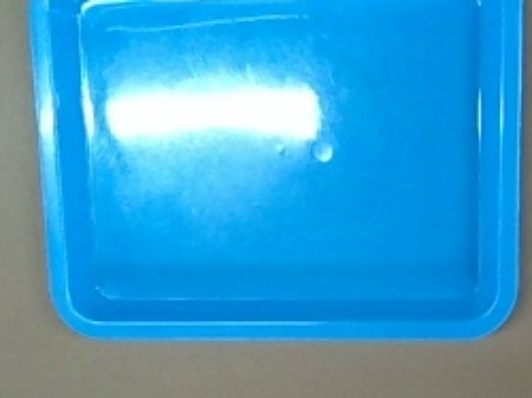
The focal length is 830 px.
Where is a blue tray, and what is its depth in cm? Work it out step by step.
Pixel: (281, 128)
Endpoints: (41, 141), (518, 141)
Span in the image = 518 - 41 = 477 px
Physical span ~ 33.0 cm
Distance = focal length * physical span / span in the image = 830 * 33.0 / 477 = 57.4 cm
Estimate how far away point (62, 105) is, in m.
0.576
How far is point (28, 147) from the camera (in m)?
0.601
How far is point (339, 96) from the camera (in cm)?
58.5
